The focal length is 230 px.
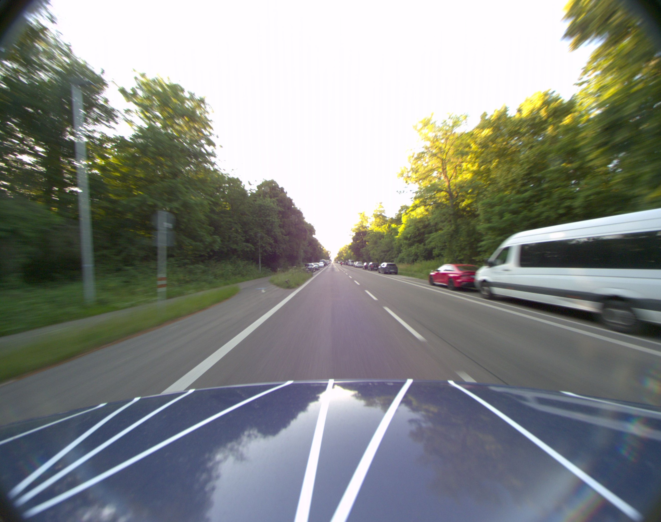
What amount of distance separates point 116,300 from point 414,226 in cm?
3976

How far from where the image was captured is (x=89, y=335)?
17.7ft

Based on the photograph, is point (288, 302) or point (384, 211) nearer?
point (288, 302)

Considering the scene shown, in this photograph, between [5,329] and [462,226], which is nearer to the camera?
[5,329]

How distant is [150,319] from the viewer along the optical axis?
5958mm

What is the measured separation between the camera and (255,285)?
18.6 metres

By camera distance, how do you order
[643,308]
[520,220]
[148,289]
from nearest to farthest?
[643,308]
[148,289]
[520,220]

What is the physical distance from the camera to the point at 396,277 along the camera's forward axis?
72.9 ft

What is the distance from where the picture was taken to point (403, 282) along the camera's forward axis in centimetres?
1782

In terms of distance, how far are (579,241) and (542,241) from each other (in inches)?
42.8

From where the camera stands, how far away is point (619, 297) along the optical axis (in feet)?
16.2

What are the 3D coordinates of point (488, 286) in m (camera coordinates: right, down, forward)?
(6.22, 0.93, 9.21)

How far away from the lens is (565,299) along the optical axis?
6.13 meters

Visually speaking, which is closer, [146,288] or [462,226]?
[146,288]

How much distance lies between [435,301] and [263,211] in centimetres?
2624

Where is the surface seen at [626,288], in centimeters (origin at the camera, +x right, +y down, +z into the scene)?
(617, 52, 486)

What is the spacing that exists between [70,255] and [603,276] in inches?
802

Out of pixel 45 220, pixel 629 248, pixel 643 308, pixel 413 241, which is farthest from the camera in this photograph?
pixel 413 241

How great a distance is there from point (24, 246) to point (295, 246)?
2855 cm

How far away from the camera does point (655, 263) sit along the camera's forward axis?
4397 mm

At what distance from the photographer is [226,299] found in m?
10.6

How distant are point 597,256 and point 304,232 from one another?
3505 cm

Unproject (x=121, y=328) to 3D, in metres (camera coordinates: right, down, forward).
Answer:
(-5.14, 1.59, 5.68)
